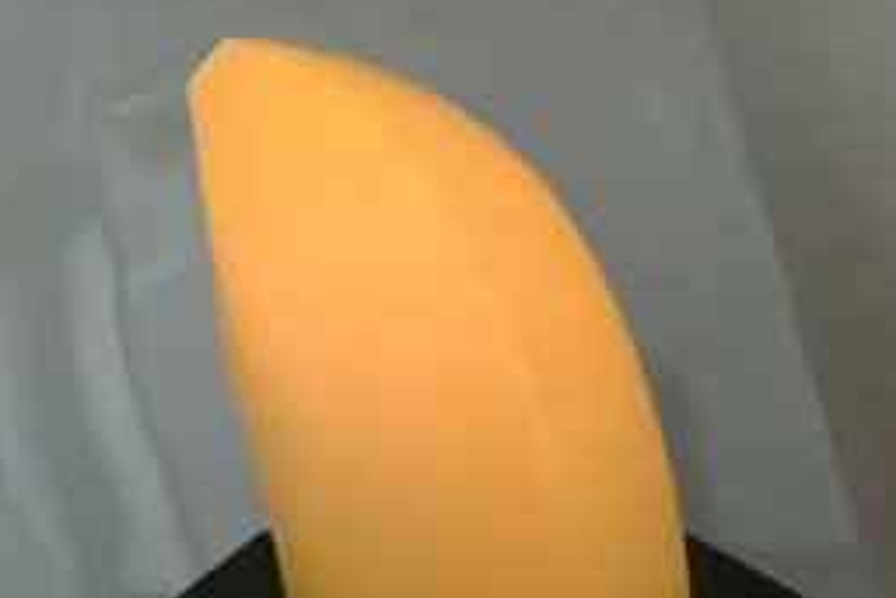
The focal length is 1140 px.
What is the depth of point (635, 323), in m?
0.128
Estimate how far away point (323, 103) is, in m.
0.087
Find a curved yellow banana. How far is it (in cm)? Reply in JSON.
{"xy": [432, 365], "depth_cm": 8.1}
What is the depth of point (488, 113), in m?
0.132
